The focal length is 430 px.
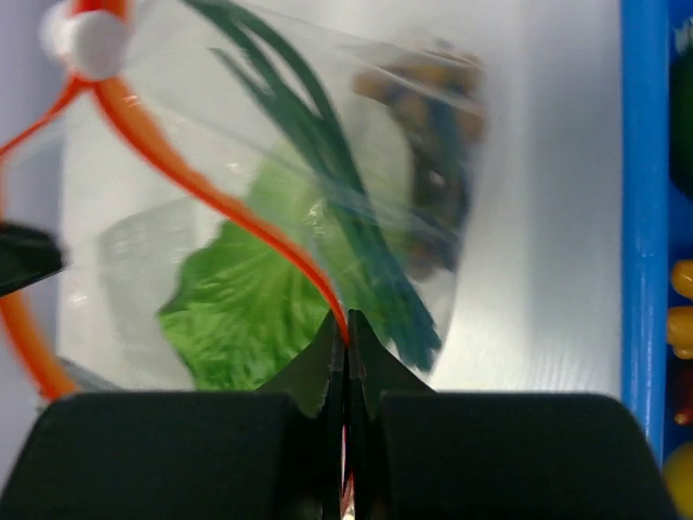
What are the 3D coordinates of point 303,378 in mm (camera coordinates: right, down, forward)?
(-10, 23, 87)

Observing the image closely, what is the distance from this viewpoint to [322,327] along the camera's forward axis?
12.3 cm

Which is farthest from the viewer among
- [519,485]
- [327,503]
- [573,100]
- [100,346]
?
[100,346]

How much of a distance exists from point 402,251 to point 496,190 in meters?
0.091

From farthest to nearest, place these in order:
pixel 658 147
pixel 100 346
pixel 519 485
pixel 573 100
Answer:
pixel 100 346, pixel 573 100, pixel 658 147, pixel 519 485

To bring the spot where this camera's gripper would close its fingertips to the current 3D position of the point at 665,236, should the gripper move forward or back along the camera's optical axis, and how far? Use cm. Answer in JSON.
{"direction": "forward", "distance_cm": 4.4}

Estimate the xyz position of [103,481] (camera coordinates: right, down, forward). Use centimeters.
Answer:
(-1.8, 1.6, 3.0)

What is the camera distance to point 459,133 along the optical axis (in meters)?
0.353

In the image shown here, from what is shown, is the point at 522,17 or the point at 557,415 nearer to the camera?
the point at 557,415

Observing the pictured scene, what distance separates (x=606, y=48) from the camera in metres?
0.301

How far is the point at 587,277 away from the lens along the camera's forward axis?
0.316m

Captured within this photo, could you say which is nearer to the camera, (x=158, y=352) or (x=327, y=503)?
(x=327, y=503)

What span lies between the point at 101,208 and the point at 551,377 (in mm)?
606

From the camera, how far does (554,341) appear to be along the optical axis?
12.97 inches

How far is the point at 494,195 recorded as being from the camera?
34.5 cm

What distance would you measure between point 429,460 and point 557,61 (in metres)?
0.363

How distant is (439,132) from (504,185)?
71 mm

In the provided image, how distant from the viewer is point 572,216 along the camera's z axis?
31.9 centimetres

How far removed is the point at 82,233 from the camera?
628 millimetres

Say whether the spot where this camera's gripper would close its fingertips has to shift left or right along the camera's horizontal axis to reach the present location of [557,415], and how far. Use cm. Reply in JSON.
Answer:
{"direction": "right", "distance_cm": 1.8}

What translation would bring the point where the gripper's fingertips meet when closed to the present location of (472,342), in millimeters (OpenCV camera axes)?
(105, 47, 211)

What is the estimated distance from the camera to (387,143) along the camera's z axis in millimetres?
375

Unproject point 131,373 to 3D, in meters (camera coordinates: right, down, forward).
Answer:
(-0.309, 0.153, 0.593)

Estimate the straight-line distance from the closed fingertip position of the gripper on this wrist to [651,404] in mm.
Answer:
160

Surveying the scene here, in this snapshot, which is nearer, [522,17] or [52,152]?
[522,17]

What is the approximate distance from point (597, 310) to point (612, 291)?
0.017 metres

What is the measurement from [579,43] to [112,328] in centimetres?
64.7
